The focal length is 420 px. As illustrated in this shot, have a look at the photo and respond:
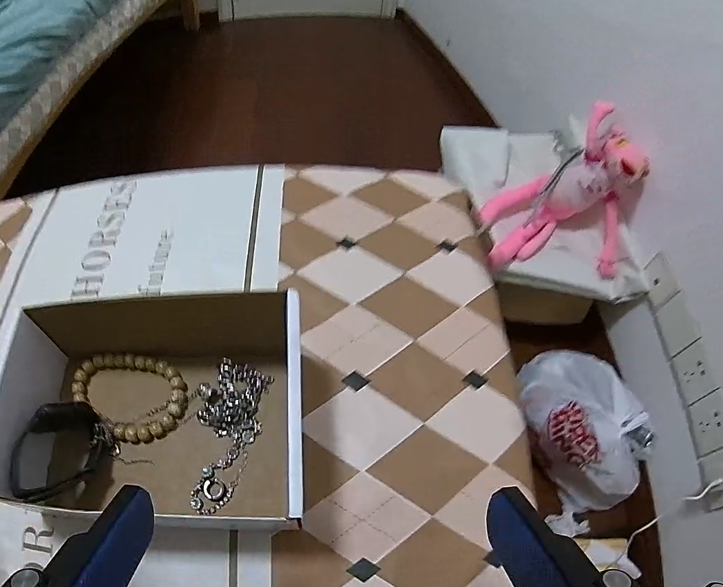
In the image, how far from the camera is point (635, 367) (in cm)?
69.4

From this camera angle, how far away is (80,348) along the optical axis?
0.811 ft

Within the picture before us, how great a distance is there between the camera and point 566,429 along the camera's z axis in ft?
1.856

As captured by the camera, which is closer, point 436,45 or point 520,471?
point 520,471

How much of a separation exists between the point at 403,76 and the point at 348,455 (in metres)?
1.623

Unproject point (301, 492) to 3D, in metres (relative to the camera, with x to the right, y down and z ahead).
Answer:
(-0.025, 0.083, 0.164)

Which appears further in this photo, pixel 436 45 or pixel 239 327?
pixel 436 45

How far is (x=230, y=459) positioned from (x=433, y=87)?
160.5 centimetres

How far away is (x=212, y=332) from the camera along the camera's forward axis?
250 mm

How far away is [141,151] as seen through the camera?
1126mm

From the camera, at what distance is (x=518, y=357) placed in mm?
797

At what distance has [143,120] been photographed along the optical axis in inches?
48.66

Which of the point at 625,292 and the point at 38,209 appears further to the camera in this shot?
the point at 625,292

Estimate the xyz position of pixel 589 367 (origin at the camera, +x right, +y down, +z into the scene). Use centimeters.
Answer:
(41.1, 11.4, 67.5)

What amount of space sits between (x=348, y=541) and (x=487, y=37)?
4.727ft

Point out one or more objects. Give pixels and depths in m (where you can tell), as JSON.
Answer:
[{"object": "pink plush toy", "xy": [571, 186], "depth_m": 0.718}, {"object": "open cardboard box", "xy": [293, 400], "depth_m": 0.190}, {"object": "wooden bead bracelet", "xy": [133, 396]}, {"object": "silver chain", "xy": [230, 407]}, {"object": "white plastic bag", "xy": [578, 434], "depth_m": 0.545}, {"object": "black watch", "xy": [54, 451], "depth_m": 0.215}]

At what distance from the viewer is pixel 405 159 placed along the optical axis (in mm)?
1187

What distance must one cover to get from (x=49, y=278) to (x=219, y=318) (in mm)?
199
